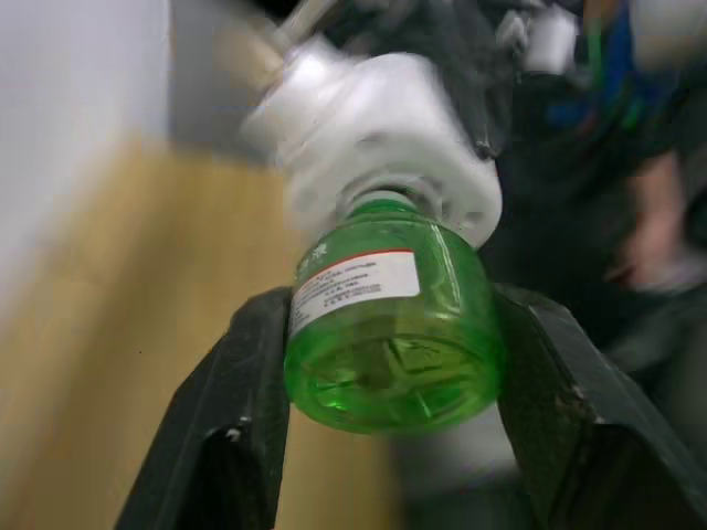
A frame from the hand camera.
1. Work out how far the heater at 376,145 is from pixel 581,502.
1: 7.4 cm 2: 14.2 cm
1: 7.4 cm
2. Camera-to-pixel 400,305 range?
1: 14.0 cm 2: 6.8 cm
2: 6.8 cm
3. How far away does the bottle at 387,332 sit from the point where this was shot?
1: 11.1 cm 2: 6.8 cm
2: 6.8 cm
4. Is the heater at 376,145 more distant from the camera than 20 cm?
1: No 2: Yes
1: No
5. I want to know how far pixel 613,378 is from the camera.
1: 4.0 cm 2: 9.6 cm 3: 6.2 cm
3: 6.2 cm
